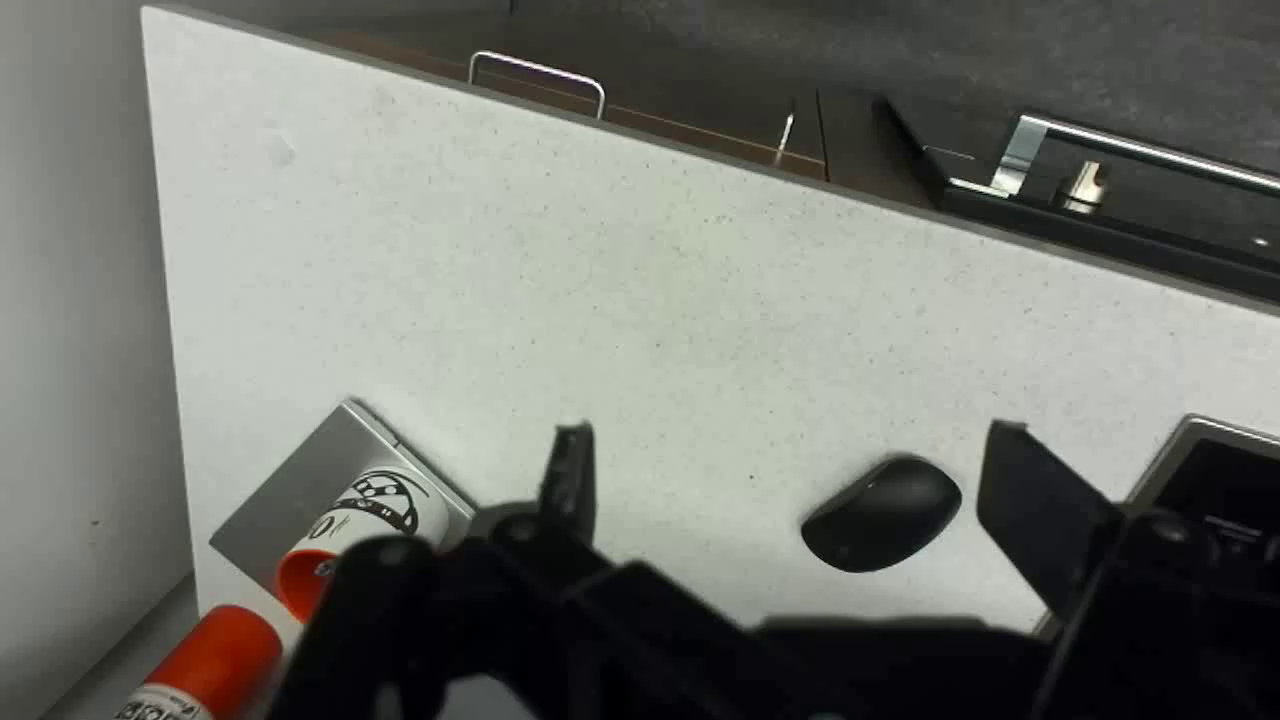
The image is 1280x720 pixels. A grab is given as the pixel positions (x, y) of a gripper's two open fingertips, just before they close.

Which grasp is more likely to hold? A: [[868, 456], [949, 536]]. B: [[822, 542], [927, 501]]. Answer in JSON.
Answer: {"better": "A", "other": "too_narrow"}

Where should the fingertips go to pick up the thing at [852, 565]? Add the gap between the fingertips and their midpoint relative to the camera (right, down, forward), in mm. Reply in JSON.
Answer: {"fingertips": [[839, 473], [923, 556]], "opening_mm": 89, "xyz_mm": [165, 107, 510]}

